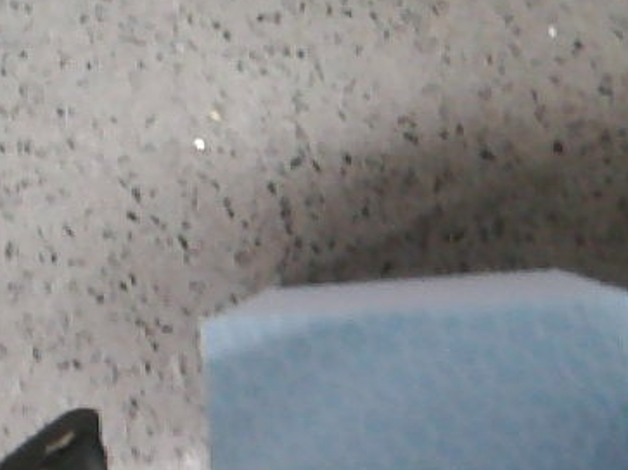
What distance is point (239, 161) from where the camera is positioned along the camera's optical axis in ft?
0.593

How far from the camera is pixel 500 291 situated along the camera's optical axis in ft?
0.450

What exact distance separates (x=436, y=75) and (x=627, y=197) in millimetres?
47

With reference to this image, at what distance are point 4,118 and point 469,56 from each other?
3.87 inches

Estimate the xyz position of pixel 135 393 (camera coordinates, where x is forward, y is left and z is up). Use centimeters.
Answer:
(18.3, 3.7, -3.3)

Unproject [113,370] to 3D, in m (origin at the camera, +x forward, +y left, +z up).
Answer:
(0.183, 0.042, -0.028)

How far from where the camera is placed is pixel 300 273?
179mm

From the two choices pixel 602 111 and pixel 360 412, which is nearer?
pixel 360 412

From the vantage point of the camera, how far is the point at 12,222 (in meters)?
0.186

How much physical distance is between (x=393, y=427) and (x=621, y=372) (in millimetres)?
33

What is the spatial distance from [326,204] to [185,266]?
32 millimetres

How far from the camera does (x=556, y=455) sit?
0.381 ft

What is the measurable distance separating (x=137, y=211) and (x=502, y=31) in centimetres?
8.5

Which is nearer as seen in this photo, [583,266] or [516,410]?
[516,410]

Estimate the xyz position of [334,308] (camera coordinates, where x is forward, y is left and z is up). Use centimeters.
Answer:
(12.6, -0.3, -1.1)

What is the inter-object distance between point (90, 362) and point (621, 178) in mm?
117

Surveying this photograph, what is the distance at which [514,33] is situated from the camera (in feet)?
0.574

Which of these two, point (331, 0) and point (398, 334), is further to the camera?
point (331, 0)

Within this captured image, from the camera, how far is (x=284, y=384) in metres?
0.120

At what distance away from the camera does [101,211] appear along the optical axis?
184 millimetres

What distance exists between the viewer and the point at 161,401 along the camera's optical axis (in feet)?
0.597
